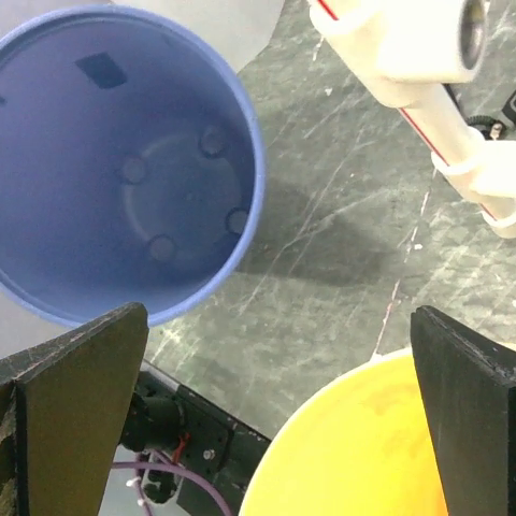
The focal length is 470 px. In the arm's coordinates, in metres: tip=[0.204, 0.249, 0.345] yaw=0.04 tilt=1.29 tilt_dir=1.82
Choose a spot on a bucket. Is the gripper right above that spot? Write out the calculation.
Bucket: pixel (349, 462)
Spot straight below the gripper: (396, 349)
Offset right in the picture ~ -0.066 m
Offset up in the picture ~ -0.054 m
Picture right, in the arm's axes = (cos(yaw), sin(yaw)) = (cos(0.04), sin(0.04)) = (0.999, 0.040)
Picture up, in the arm's axes = (-sin(yaw), cos(yaw)) = (-0.040, 0.999)
Move = offset right * picture right + offset up * picture up = -0.066 * (0.999, 0.040) + (-0.054) * (-0.040, 0.999) = (-0.064, -0.057) m
New position = tip + move = (0.204, 0.249) + (-0.064, -0.057) = (0.140, 0.192) m
Distance to move = sqrt((-0.064)**2 + (-0.057)**2) = 0.086 m
Lined up (within 0.02 m)? 0.086 >= 0.02, so no
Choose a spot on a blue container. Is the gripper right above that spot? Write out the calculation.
Blue container: pixel (105, 145)
Spot straight below the gripper: (396, 349)
Offset right in the picture ~ -0.279 m
Offset up in the picture ~ 0.214 m
Picture right, in the arm's axes = (cos(yaw), sin(yaw)) = (cos(0.04), sin(0.04)) = (0.999, 0.040)
Picture up, in the arm's axes = (-sin(yaw), cos(yaw)) = (-0.040, 0.999)
Move = offset right * picture right + offset up * picture up = -0.279 * (0.999, 0.040) + 0.214 * (-0.040, 0.999) = (-0.287, 0.203) m
New position = tip + move = (0.204, 0.249) + (-0.287, 0.203) = (-0.083, 0.452) m
Distance to move = sqrt((-0.287)**2 + 0.203**2) = 0.352 m
Lined up (within 0.02 m)? 0.352 >= 0.02, so no
